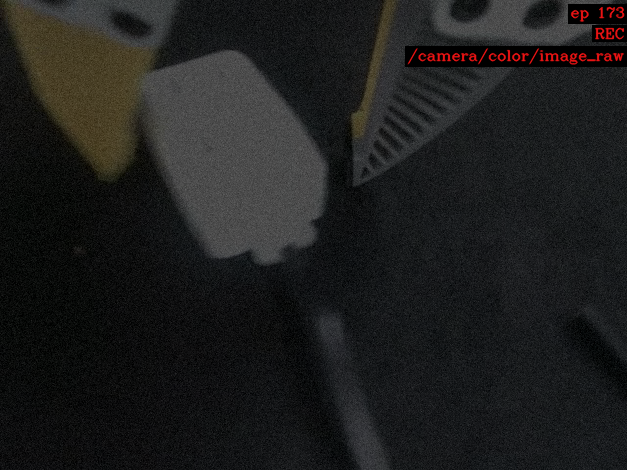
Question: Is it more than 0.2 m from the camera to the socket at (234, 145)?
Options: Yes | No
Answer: No

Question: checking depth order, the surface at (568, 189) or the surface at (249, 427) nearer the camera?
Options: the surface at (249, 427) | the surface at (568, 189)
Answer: the surface at (249, 427)

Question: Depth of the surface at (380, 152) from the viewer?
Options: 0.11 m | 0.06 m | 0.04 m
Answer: 0.11 m

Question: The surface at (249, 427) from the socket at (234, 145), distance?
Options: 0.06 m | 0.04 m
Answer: 0.06 m

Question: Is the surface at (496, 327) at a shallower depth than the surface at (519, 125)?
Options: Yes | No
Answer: Yes

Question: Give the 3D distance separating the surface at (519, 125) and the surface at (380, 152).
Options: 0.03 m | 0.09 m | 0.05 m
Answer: 0.05 m

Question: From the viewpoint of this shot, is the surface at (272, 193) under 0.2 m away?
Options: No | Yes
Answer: Yes

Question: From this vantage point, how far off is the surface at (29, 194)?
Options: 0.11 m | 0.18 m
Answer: 0.11 m

